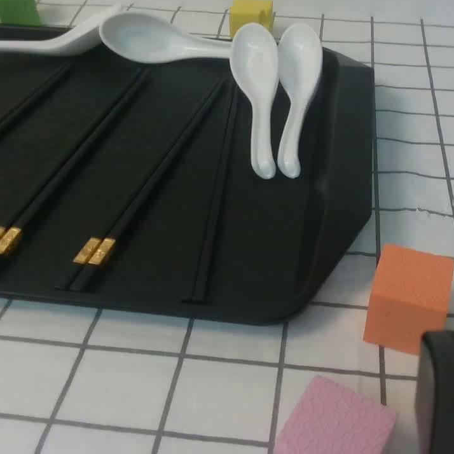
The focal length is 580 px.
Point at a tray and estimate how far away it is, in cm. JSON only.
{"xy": [276, 238], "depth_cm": 34.9}
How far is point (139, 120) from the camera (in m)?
0.451
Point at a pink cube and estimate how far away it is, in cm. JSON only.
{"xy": [334, 419], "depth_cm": 23.6}
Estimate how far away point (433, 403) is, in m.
0.087
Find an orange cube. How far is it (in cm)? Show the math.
Pixel: (410, 295)
Edges: (398, 350), (421, 251)
Span in pixels = √((421 − 398)² + (350 − 251)²) = 102 px
Physical span ≈ 5.1 cm
Depth = focal length × physical span / span in pixels = 580 × 5.1 / 102 = 29.0 cm
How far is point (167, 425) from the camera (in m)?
0.262
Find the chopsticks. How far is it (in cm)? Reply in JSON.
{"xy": [48, 192], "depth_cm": 38.0}
